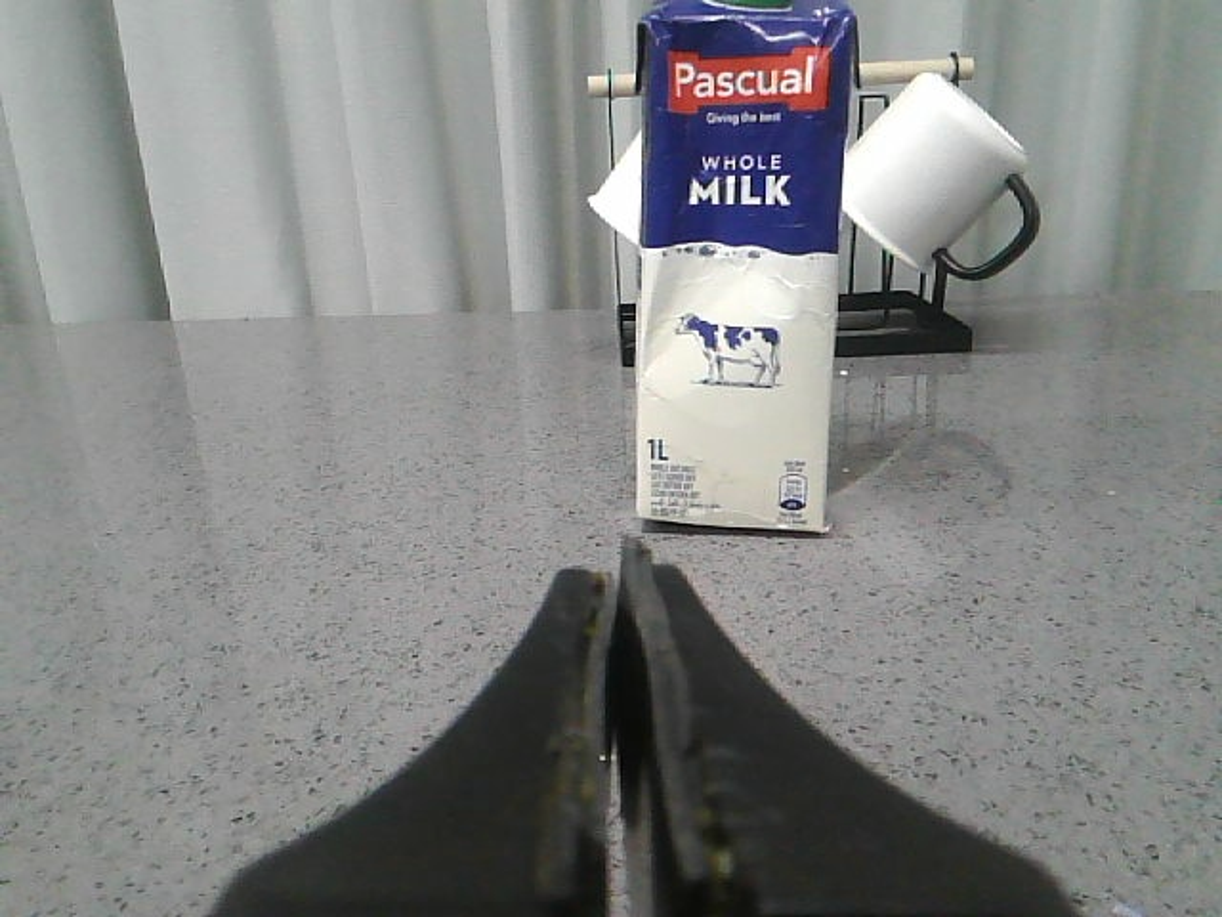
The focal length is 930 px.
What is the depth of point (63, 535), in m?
0.403
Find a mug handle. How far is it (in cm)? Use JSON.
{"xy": [1028, 230], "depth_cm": 54.5}
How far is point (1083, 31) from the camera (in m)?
0.716
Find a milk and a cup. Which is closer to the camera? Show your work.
Milk: pixel (745, 86), depth: about 31.8 cm
Cup: pixel (936, 161), depth: about 53.7 cm
Comparison: 31.8 < 53.7
Answer: milk
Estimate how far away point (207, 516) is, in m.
0.414
